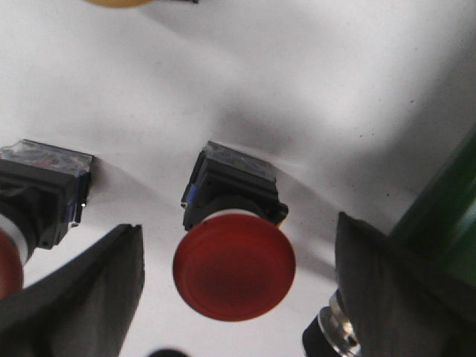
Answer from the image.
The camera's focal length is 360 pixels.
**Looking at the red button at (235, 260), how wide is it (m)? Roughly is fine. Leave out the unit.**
0.04

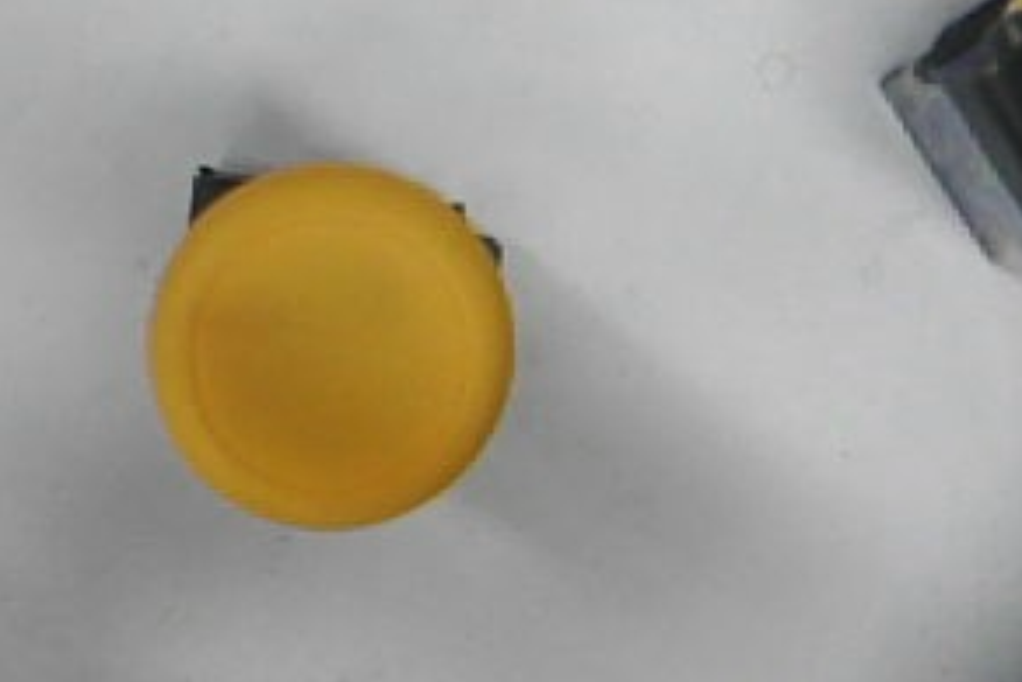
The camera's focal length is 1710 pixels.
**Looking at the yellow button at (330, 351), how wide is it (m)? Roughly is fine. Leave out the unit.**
0.04

